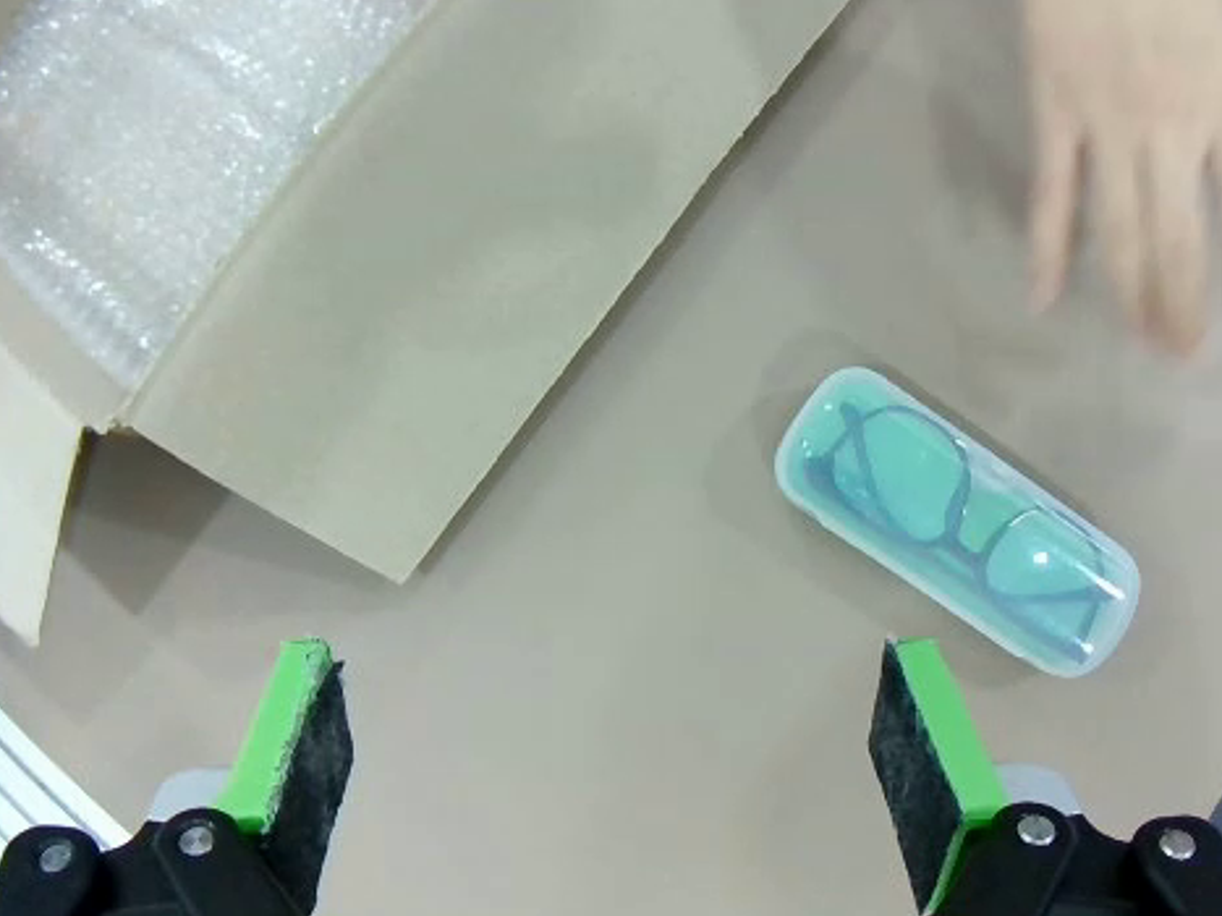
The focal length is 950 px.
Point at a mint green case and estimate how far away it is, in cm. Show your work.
Position in the image: (872, 464)
Edges: (917, 587), (1003, 462)
Span in the image = sqrt((1003 - 917)**2 + (587 - 462)**2) = 152 px
True span ~ 6.0 cm
Distance = focal length * true span / span in the image = 950 * 6.0 / 152 = 37.5 cm
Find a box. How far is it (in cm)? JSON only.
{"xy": [344, 380], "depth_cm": 31.9}
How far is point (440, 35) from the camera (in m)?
0.299
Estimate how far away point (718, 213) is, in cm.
39.0
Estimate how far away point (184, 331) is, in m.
0.285
